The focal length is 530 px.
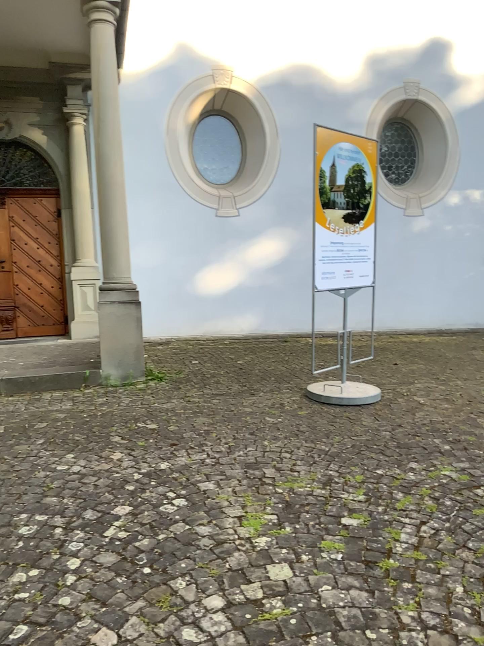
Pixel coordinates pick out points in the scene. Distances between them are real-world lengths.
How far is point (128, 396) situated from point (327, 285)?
1.99m

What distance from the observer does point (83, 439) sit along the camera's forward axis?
141 inches

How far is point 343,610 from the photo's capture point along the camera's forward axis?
1893mm

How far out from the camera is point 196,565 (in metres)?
2.16

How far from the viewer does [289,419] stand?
4016 millimetres

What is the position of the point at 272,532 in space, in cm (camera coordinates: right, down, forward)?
(14, 97, 240)

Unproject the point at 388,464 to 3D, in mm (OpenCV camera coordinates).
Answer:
(875, 881, 3178)

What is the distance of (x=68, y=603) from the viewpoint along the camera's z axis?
1.93 metres

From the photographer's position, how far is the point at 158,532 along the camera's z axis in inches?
94.3

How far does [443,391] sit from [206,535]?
307cm

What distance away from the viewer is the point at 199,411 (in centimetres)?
420

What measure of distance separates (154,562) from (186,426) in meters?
1.68

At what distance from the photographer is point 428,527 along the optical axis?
2.44 m

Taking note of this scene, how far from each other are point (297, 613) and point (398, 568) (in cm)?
51

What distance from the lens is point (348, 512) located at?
2590 millimetres

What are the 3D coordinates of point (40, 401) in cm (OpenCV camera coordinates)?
(-172, 73, 459)

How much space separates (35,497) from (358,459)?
1.84m
